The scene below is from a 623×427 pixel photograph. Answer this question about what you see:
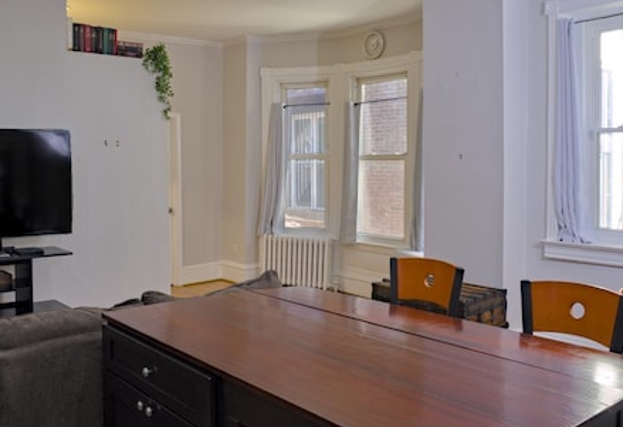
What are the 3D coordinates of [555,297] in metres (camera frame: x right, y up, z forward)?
(0.87, -0.30, 2.35)

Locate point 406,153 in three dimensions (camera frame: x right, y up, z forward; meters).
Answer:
(0.91, 0.57, 6.29)

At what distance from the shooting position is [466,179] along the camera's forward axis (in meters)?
4.66

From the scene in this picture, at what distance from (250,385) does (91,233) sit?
13.4 ft

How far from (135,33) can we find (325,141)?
7.67 feet

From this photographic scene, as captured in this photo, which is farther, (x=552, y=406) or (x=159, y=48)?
(x=159, y=48)

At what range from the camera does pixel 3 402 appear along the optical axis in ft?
6.49

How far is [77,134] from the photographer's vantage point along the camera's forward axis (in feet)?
16.6

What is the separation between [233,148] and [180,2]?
82.0 inches

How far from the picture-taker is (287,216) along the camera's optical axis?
286 inches

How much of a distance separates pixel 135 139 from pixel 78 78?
70 centimetres

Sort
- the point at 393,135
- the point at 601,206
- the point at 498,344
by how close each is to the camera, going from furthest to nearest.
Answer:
the point at 393,135, the point at 601,206, the point at 498,344

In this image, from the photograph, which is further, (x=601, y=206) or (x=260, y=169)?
(x=260, y=169)

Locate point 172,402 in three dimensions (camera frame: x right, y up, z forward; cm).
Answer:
(-39, -53, 177)

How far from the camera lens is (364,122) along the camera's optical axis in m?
6.69

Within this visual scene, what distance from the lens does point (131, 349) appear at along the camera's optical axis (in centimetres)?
199

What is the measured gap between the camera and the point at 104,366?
218 cm

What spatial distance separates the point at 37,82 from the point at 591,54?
392 centimetres

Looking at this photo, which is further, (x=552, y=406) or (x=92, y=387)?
(x=92, y=387)

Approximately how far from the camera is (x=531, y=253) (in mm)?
4597

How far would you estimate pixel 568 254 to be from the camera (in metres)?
4.40

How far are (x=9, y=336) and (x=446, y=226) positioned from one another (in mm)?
3417

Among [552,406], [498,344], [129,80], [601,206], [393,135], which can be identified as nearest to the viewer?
[552,406]
